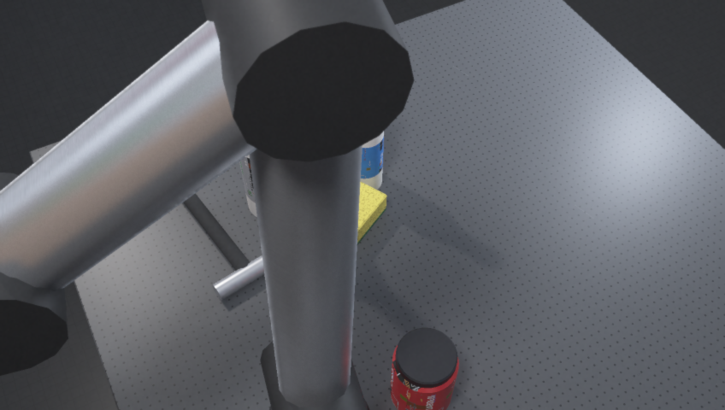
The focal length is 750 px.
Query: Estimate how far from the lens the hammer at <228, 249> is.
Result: Depth: 1140mm.
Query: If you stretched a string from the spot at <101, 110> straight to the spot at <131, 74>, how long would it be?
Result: It comes to 2395mm.
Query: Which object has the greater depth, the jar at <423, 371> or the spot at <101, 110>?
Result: The jar at <423, 371> is farther.
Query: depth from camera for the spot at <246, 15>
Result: Looks like 406mm.
